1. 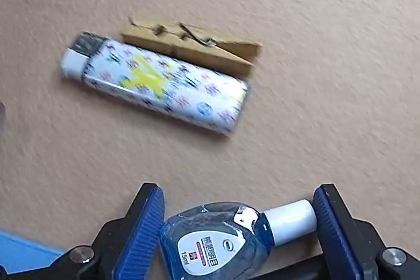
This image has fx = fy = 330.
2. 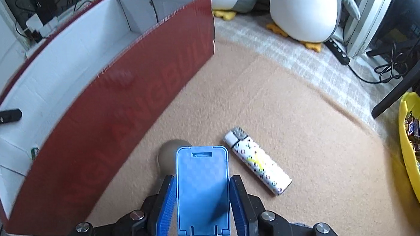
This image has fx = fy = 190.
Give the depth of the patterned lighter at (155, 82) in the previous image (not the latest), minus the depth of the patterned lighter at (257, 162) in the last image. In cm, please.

-4.4cm.

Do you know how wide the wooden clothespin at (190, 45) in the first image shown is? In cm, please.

1.5cm.

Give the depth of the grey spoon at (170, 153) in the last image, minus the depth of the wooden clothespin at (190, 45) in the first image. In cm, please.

5.1cm.

